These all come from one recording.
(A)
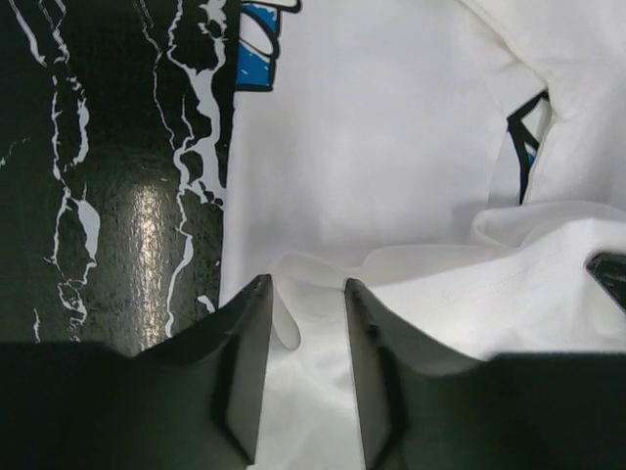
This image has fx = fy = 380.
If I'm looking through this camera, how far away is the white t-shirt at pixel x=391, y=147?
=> 17.8 cm
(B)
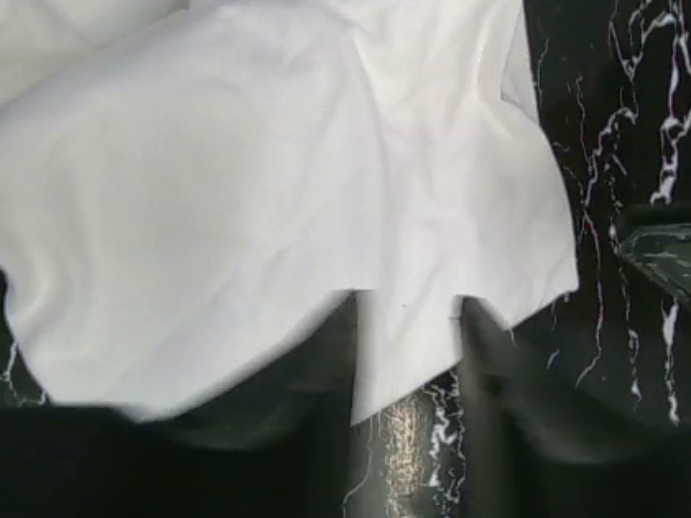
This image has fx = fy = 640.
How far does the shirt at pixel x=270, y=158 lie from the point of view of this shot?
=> 23.5 cm
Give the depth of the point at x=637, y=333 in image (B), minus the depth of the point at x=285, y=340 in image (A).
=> 22.9 cm
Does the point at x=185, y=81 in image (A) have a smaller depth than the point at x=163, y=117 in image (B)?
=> yep
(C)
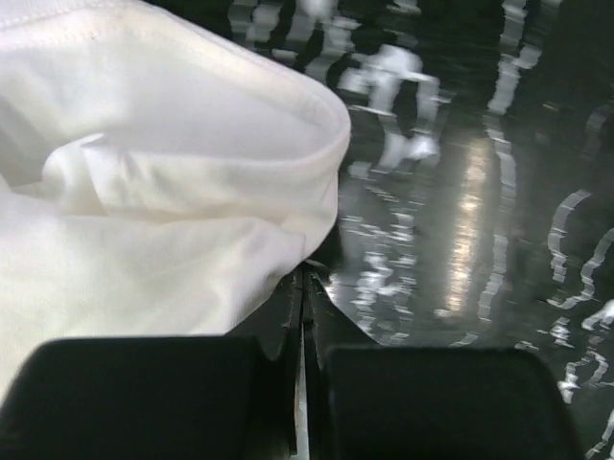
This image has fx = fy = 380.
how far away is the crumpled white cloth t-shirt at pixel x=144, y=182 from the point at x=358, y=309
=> 9.7 cm
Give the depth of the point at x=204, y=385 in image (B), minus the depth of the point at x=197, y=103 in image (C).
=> 12.3 cm
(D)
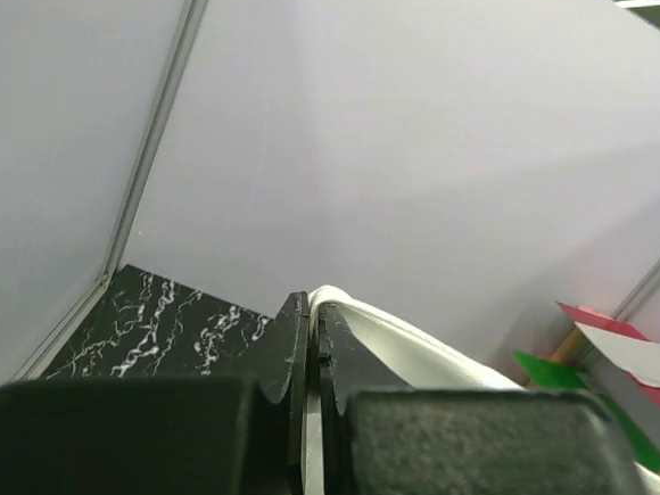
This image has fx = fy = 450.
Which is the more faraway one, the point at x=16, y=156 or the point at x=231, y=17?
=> the point at x=231, y=17
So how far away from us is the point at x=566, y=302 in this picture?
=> 112.3 cm
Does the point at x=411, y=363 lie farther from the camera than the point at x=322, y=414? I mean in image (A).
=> nope
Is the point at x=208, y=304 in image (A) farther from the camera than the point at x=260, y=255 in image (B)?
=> nope
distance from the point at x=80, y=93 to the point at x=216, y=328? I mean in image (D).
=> 57.5 cm
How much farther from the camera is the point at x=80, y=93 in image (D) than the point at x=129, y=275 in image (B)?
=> 29.0 cm
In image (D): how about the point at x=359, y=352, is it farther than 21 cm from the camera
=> nope
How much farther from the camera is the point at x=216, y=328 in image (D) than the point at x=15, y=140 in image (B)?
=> 76.6 cm
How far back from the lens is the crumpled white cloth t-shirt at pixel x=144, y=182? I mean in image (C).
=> 12.7 cm
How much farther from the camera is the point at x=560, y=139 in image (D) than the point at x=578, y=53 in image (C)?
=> 79.4 cm
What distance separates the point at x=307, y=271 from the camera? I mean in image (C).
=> 14.9 cm
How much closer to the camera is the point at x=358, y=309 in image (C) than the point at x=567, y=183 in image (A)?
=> 3.8 cm
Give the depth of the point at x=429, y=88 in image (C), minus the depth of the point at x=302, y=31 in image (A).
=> -2.5 cm
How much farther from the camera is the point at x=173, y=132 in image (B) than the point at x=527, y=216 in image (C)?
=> 6.9 cm
